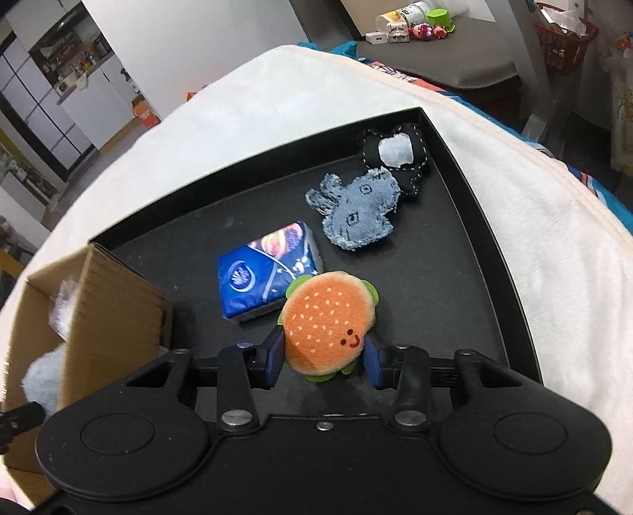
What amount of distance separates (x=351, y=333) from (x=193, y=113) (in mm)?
480

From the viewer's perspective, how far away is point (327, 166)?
0.231 meters

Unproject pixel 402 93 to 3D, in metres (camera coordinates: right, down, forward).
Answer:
(0.079, -0.168, 0.257)

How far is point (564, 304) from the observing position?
129mm

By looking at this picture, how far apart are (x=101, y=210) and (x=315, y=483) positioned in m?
0.513

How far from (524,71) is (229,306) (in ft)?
1.529

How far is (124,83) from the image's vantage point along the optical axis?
159.4cm

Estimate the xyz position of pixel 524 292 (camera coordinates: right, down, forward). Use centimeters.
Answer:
(11.6, 1.8, 14.3)

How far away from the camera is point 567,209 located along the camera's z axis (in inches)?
5.81

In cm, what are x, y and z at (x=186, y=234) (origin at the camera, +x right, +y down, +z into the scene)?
(-12.5, -2.4, 24.9)

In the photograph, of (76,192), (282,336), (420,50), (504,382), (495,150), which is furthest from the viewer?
(76,192)

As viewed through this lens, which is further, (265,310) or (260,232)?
(260,232)

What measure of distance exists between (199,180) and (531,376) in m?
0.272

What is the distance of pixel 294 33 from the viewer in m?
1.157

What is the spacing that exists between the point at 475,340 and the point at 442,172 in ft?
0.379

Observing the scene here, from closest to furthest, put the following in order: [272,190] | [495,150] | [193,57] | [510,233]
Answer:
[510,233] → [495,150] → [272,190] → [193,57]

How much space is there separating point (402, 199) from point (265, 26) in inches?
55.66

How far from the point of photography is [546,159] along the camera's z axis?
0.549 ft

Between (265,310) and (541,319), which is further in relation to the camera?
(265,310)

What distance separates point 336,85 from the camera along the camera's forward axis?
0.307 metres

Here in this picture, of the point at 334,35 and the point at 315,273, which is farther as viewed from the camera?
the point at 334,35

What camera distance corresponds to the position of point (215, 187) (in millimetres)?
241

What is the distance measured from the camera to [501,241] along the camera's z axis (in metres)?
0.161
